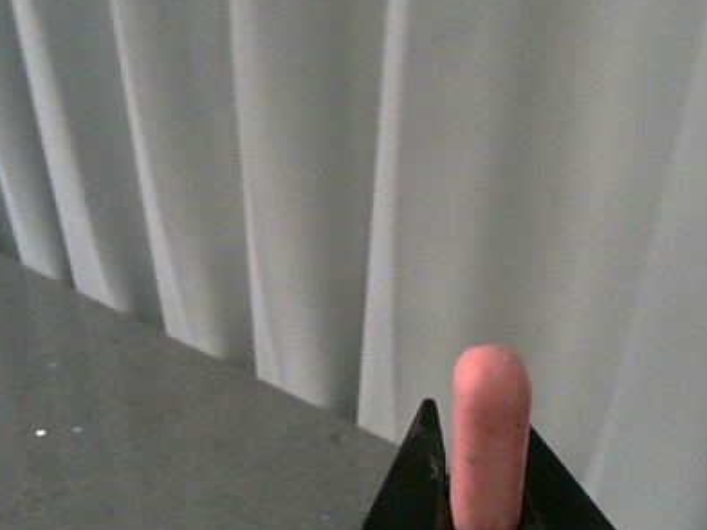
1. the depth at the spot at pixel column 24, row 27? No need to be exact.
67 centimetres
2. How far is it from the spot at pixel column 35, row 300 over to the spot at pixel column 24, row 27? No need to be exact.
30 centimetres
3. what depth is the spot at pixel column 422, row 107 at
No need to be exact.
46 centimetres
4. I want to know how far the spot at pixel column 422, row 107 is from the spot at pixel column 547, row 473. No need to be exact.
40 centimetres
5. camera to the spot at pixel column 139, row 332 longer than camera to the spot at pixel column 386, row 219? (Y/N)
Y
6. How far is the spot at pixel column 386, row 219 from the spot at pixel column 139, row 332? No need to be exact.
37 centimetres
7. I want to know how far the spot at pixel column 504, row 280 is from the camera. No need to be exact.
52 centimetres
